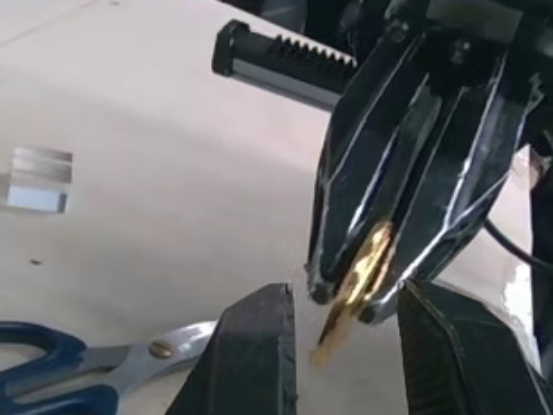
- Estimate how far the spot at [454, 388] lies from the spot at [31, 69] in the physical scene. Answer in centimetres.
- 43.6 cm
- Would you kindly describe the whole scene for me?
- A pale work surface is seen from close up, with two dark gripper fingers reaching in from the bottom edge. Another black, ridged gripper-like device comes down from the upper right, with a shiny gold-coloured object at its tip. A pair of scissors with blue handles lies at the lower left, and a small clear or silvery block sits on the surface at the left.
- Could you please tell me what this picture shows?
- It shows a close view of dark gripper jaws over a pale surface, with a shiny gold-coloured object near the middle and blue-handled scissors at the lower left.
